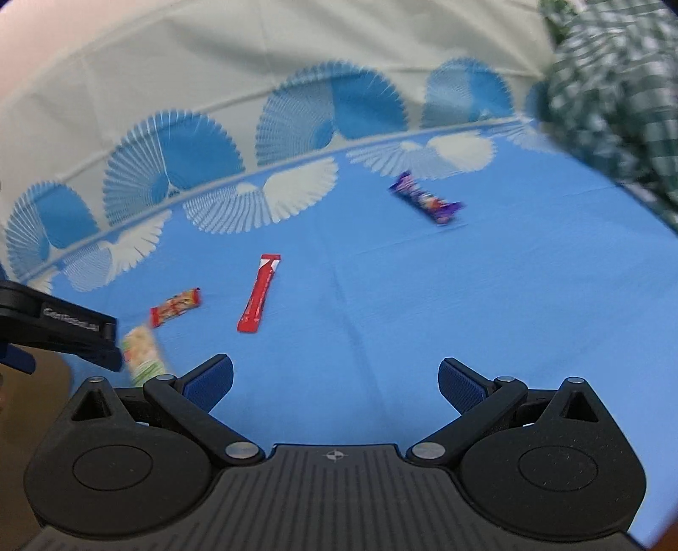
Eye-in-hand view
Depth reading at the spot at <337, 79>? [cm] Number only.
45.6

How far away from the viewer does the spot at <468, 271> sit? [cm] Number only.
30.7

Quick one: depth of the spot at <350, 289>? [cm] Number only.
31.9

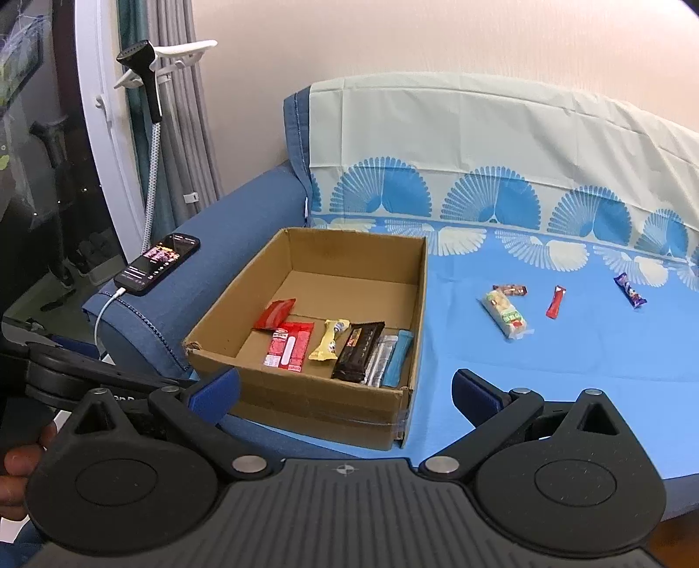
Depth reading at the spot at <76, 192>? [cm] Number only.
96.9

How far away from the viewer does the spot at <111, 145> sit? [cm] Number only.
89.2

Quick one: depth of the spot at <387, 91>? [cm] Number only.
73.3

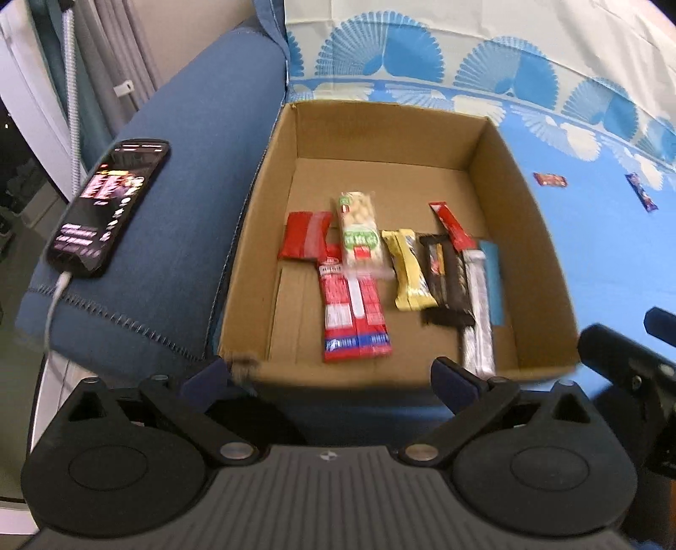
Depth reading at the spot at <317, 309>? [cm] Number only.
33.0

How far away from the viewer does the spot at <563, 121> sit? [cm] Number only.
55.0

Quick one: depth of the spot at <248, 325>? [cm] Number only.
25.8

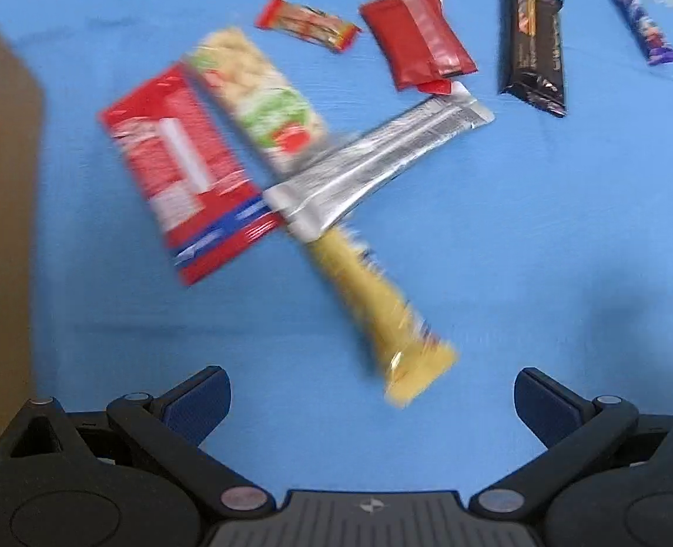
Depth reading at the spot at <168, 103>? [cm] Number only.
25.1

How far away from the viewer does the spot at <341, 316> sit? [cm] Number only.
23.5

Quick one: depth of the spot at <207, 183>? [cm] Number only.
24.0

